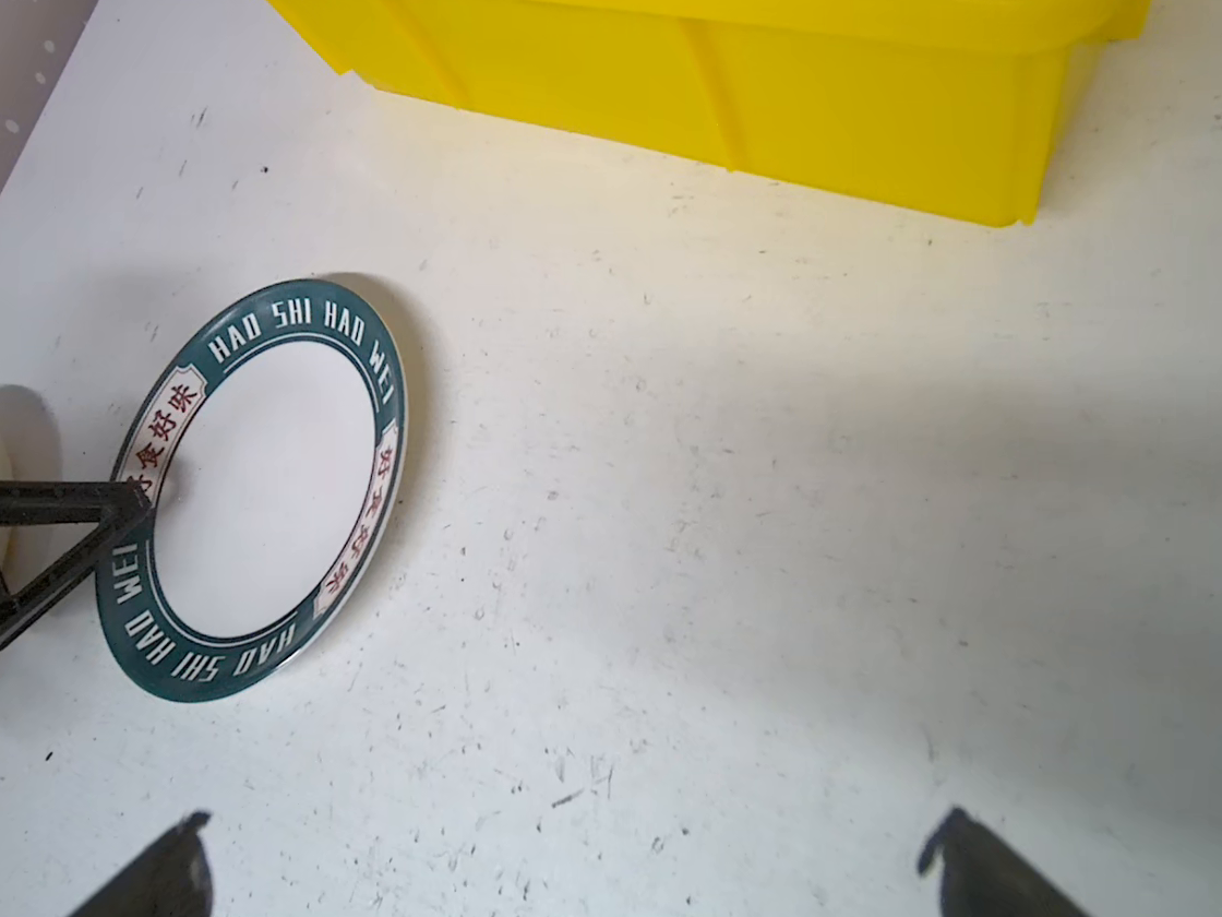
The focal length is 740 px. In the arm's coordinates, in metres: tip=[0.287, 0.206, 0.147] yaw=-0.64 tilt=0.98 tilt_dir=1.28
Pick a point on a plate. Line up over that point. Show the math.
Plate: pixel (264, 448)
Spot straight below the gripper: (789, 829)
Error right in the image ≈ -0.225 m
Error up in the image ≈ 0.149 m
Image right, in the arm's axes = (cos(yaw), sin(yaw)) = (cos(-0.64), sin(-0.64)) = (0.802, -0.597)
Image up, in the arm's axes = (-sin(yaw), cos(yaw)) = (0.597, 0.802)
Move = error right * image right + error up * image up = -0.225 * (0.802, -0.597) + 0.149 * (0.597, 0.802) = (-0.091, 0.254) m
Target = tip + move = (0.287, 0.206) + (-0.091, 0.254) = (0.196, 0.460) m
Distance to move = sqrt((-0.091)^2 + 0.254^2) = 0.270 m
Already lined up (within 0.02 m)? 0.270 >= 0.02, so no
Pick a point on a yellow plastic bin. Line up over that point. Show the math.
Yellow plastic bin: pixel (875, 61)
Spot straight below the gripper: (789, 829)
Error right in the image ≈ 0.058 m
Error up in the image ≈ 0.167 m
Image right, in the arm's axes = (cos(yaw), sin(yaw)) = (cos(-0.64), sin(-0.64)) = (0.802, -0.597)
Image up, in the arm's axes = (-sin(yaw), cos(yaw)) = (0.597, 0.802)
Move = error right * image right + error up * image up = 0.058 * (0.802, -0.597) + 0.167 * (0.597, 0.802) = (0.146, 0.099) m
Target = tip + move = (0.287, 0.206) + (0.146, 0.099) = (0.433, 0.305) m
Distance to move = sqrt(0.146^2 + 0.099^2) = 0.176 m
Already lined up (within 0.02 m)? 0.176 >= 0.02, so no
